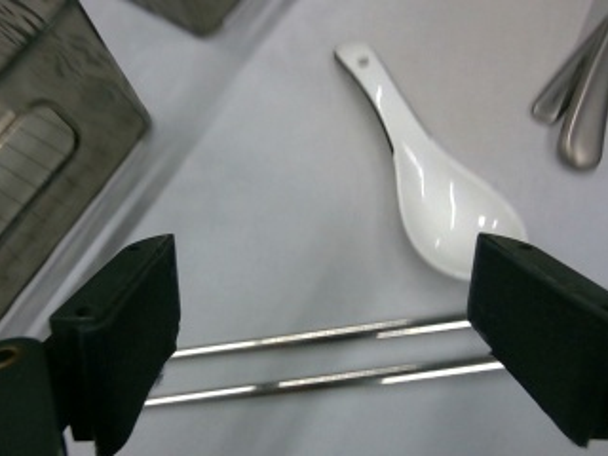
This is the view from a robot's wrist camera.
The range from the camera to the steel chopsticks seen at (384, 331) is 17 centimetres.
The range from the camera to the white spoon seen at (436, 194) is 18 centimetres.
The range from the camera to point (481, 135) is 19 centimetres.
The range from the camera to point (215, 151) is 20 centimetres.
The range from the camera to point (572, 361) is 7 centimetres.
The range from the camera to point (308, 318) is 17 centimetres.
